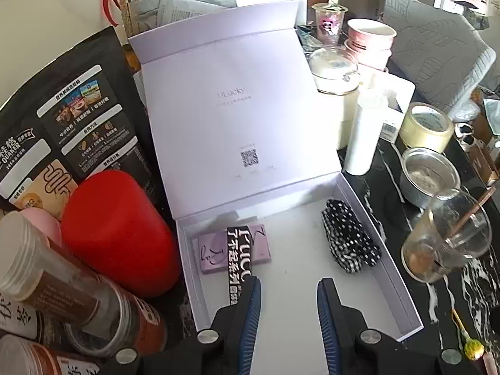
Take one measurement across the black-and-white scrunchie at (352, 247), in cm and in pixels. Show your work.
Real size ≈ 4.8 cm
Opposite edges: (330, 248), (361, 225)
Size in pixels = √((361 - 330)² + (248 - 225)²) = 39 px
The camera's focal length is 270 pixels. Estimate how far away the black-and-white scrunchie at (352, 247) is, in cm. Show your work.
Depth = focal length × real size / size in pixels = 270 × 4.8 / 39 = 33.2 cm
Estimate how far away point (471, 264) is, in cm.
33.9
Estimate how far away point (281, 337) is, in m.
0.296
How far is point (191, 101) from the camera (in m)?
0.311
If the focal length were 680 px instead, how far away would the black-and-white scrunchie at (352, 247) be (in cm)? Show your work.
Depth = focal length × real size / size in pixels = 680 × 4.8 / 39 = 83.7 cm
